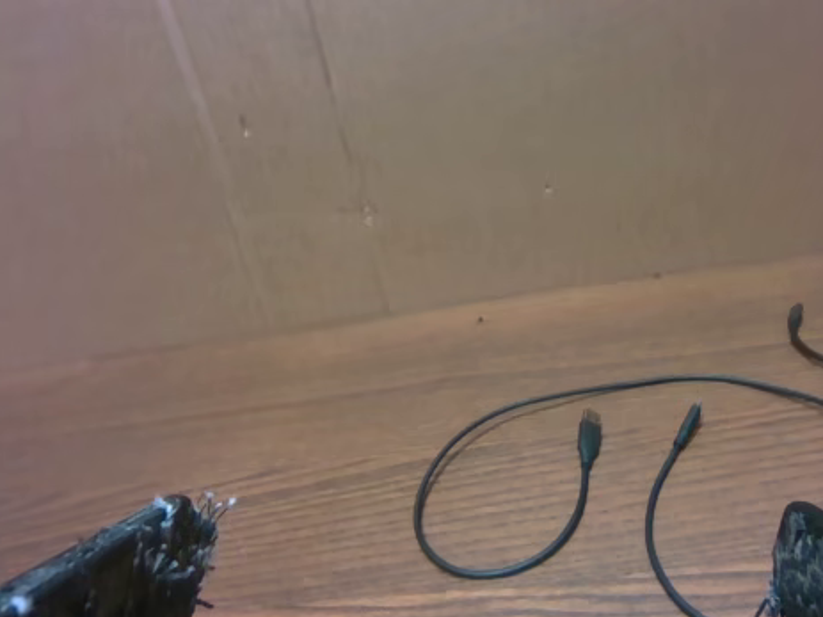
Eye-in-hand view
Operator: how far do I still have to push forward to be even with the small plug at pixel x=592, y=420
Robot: 27 centimeters in the pointing direction.
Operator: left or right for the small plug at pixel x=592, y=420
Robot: It's right for the small plug at pixel x=592, y=420.
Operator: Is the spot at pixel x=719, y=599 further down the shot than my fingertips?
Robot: Yes.
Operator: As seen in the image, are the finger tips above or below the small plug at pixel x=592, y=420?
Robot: In the image, the finger tips are below the small plug at pixel x=592, y=420.
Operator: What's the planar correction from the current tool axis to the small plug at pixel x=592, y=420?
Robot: Move 6 centimeters to the right and 16 centimeters down.
